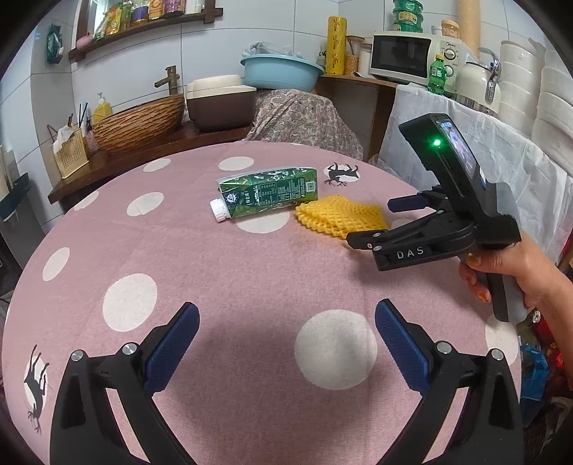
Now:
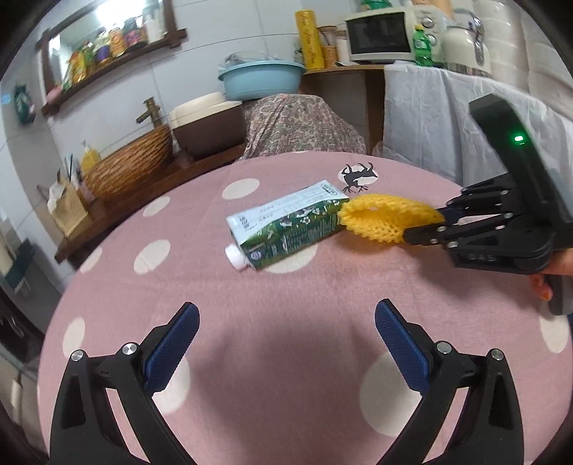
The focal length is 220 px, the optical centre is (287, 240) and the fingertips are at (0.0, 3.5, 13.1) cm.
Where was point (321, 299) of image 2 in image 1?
[281, 258]
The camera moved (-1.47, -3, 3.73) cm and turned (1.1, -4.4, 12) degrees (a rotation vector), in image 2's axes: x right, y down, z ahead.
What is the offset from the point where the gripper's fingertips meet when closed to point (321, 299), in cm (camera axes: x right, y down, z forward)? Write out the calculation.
Same point in image 1: (281, 258)
Lens distortion: small
Corrected for the turn = (281, 258) rotated by (-1.1, 4.4, -12) degrees = (302, 261)
Parallax in y = 261 - 299 = -38 px
Pixels from centre = 261 - 240 = 21 px
Depth = (focal length · move down - pixels from centre · move ahead) / parallax = (220 · (-3) - 21 · 3.73) / (-38) = (-660 - 78.33) / (-38) = -738.33 / (-38) = 19.4 cm
Right of the camera ≈ 3.1 cm
Down from the camera ≈ 5.4 cm
Offset = (right, down, depth) - fingertips = (3.1, 5.4, 19.4) - (0.0, 3.5, 13.1) = (3.1, 1.9, 6.3) cm
Is that point where the fingertips would close? no
